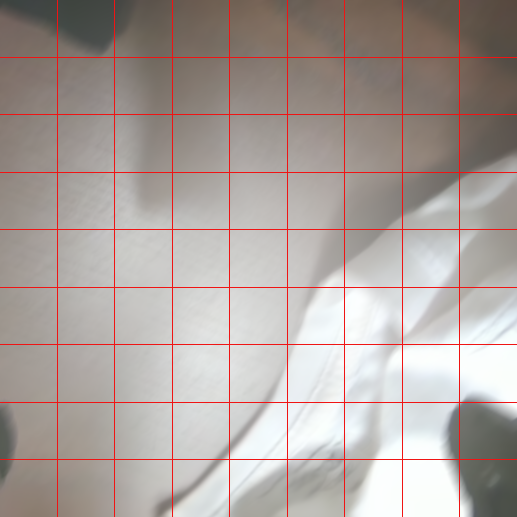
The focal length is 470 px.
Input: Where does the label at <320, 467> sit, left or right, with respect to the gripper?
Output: right
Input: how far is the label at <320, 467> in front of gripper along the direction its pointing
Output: 5.5 centimetres
